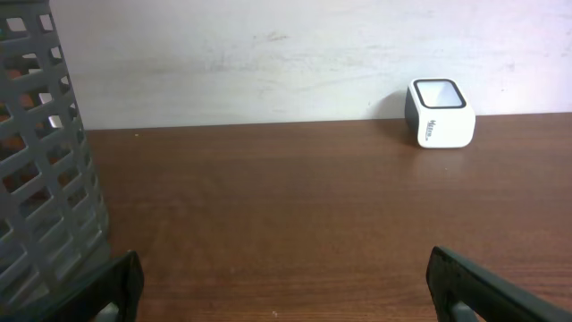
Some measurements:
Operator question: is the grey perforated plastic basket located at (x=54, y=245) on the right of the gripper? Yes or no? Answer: no
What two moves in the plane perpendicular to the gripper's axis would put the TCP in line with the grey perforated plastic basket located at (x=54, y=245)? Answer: 195 mm left; 98 mm down
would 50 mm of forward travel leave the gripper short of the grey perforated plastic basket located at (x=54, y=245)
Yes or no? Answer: yes
